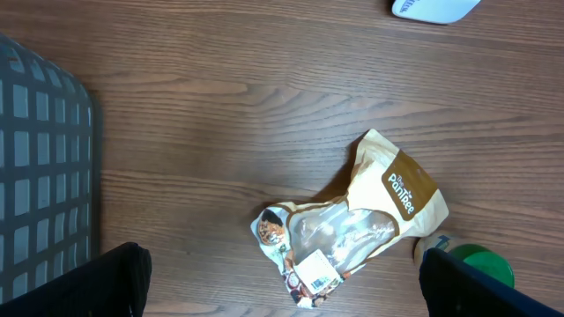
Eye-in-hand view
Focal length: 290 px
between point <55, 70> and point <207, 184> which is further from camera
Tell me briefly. Point <207, 184>, I'd say.
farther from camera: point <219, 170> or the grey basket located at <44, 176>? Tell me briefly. Looks like point <219, 170>.
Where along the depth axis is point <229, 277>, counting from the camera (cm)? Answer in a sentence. Its depth is about 36.4 cm.
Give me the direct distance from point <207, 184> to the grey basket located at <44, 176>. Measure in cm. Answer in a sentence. The distance is about 16.3 cm.
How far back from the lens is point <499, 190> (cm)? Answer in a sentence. I'd estimate 37.8 cm.
